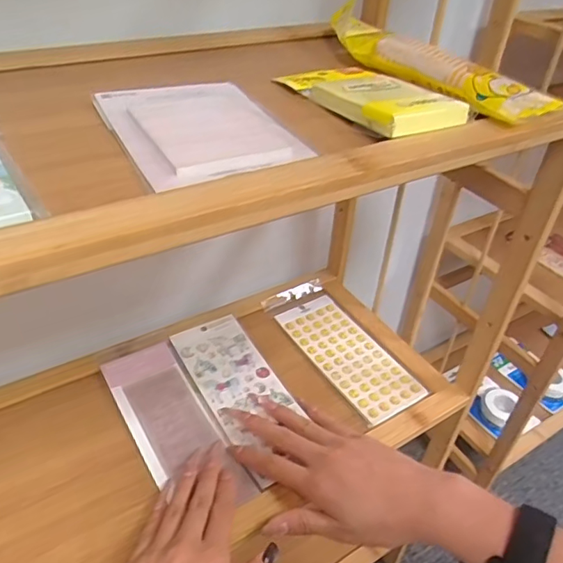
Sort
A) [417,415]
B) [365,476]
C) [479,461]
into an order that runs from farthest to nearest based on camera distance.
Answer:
1. [479,461]
2. [417,415]
3. [365,476]

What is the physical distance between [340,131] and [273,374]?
282mm

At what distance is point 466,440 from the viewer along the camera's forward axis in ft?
2.513

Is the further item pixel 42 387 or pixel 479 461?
pixel 479 461

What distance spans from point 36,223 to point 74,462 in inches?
11.81

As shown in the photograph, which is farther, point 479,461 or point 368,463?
point 479,461

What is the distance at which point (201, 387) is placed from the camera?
478 millimetres

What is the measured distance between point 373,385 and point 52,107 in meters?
0.352

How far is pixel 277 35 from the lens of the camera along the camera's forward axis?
39.9 cm

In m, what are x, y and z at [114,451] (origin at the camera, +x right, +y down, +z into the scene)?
(-0.137, 0.140, 0.426)

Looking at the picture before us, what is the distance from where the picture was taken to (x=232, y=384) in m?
0.482

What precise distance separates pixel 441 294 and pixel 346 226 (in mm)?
226

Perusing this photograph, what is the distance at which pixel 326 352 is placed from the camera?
1.705 feet

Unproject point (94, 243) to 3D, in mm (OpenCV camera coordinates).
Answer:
(-64, -13, 179)

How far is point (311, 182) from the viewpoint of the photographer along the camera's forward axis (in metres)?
0.215

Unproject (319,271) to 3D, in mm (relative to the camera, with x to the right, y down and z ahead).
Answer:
(45, -12, 608)

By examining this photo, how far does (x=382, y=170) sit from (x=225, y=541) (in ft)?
0.864

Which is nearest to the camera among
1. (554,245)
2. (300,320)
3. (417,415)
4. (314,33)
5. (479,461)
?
(314,33)

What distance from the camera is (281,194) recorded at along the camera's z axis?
0.209 metres

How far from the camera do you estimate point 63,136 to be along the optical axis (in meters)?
0.253

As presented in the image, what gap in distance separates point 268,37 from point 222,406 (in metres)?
0.307

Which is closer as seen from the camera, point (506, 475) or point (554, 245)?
point (554, 245)

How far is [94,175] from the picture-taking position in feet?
0.739
